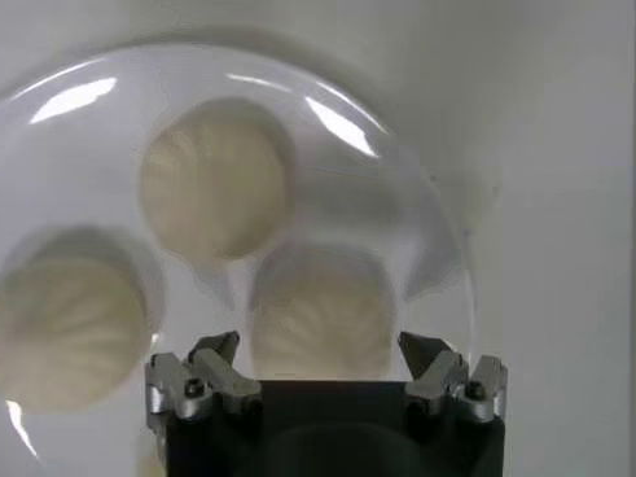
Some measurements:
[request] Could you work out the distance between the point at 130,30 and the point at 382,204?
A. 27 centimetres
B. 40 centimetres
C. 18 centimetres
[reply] C
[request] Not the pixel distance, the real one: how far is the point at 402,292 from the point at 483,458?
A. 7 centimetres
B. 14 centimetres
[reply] B
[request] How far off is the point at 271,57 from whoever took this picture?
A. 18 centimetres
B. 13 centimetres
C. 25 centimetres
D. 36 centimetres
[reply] C
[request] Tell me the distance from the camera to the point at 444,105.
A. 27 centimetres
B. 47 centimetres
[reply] A
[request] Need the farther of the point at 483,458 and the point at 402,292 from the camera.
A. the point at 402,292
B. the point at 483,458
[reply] A
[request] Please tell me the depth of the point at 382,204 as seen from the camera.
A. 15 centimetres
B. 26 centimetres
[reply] B
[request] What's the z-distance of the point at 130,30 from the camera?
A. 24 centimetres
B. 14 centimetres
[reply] A
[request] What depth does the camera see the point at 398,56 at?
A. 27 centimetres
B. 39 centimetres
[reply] A
